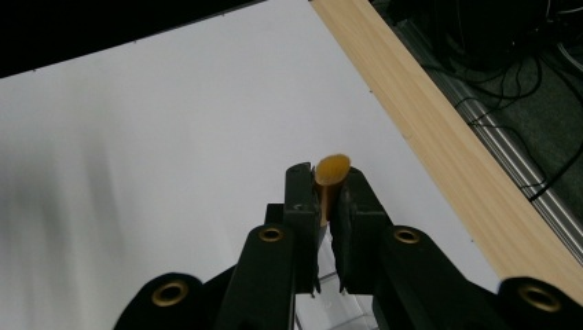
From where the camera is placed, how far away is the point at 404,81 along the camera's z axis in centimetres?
40.5

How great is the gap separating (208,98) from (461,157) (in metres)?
0.316

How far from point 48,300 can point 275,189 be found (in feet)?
0.763

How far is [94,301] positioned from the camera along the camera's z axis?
0.892ft

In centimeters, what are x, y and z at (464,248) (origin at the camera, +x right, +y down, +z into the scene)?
(17.2, 8.3, 29.6)

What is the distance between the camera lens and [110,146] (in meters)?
0.336

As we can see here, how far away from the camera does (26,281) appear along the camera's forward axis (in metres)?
0.279

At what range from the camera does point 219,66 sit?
0.385m

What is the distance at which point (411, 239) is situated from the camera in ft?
0.230

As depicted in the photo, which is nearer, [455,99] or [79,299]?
[79,299]

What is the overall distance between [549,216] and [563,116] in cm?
47.6

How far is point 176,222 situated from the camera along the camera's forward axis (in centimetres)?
30.3

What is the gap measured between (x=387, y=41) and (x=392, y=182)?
0.753ft

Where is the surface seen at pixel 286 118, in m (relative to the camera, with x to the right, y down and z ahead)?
(-0.005, -0.055, 0.354)

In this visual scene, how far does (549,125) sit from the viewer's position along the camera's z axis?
4.029 ft

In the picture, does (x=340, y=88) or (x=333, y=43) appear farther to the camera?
(x=333, y=43)

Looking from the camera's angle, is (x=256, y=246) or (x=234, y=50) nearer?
(x=256, y=246)
